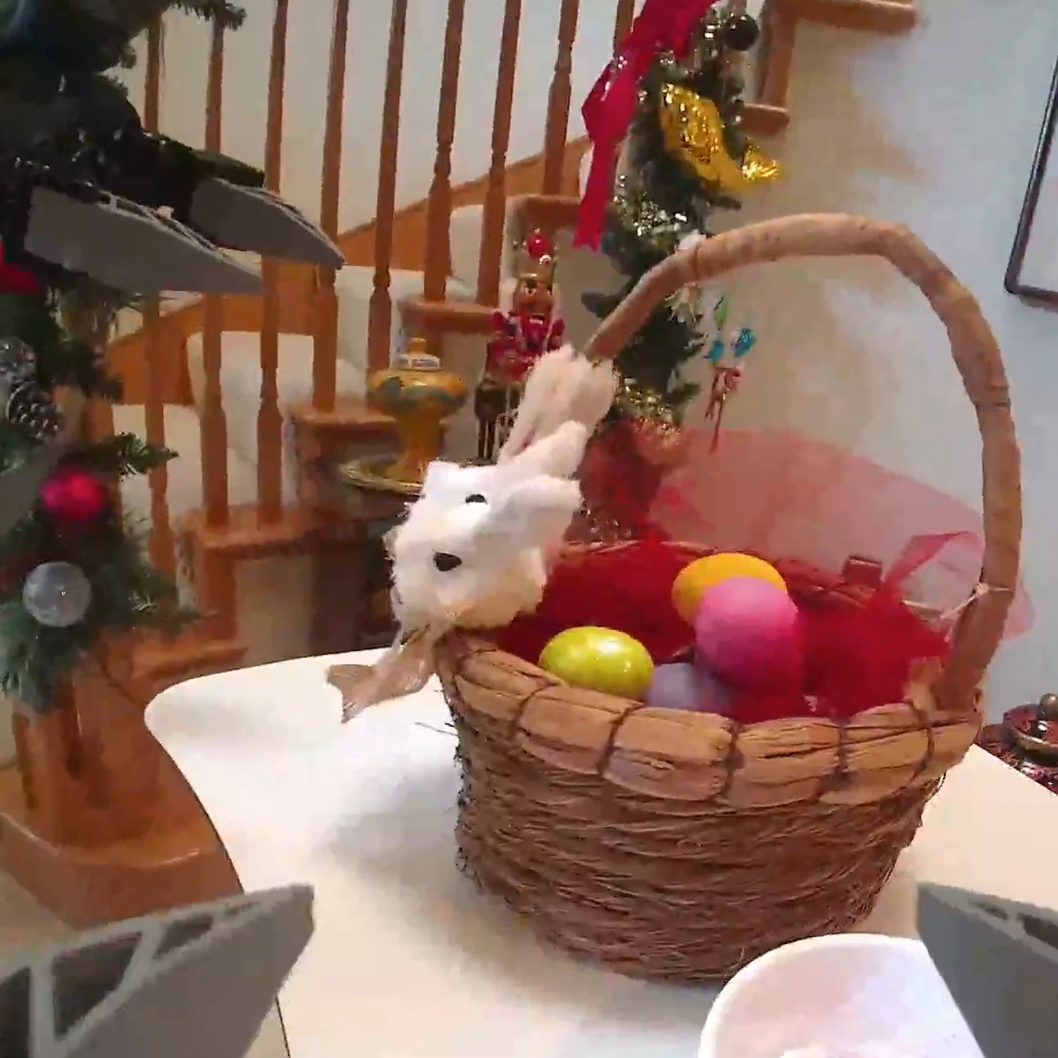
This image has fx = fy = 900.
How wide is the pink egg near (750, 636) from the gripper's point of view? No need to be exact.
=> Best guess: 4 centimetres.
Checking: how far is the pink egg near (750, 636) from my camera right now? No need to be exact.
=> About 34 centimetres from the camera.
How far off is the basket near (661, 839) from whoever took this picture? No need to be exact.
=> Somewhere near 32 centimetres.
